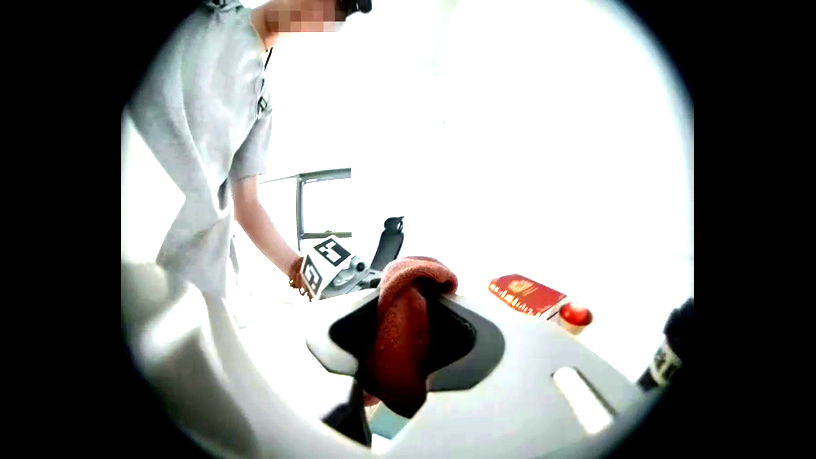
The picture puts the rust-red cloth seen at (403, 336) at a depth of 7.5 centimetres.
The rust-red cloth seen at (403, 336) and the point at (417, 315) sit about 1.7 centimetres from each other.
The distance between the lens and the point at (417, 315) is 8.1 centimetres.
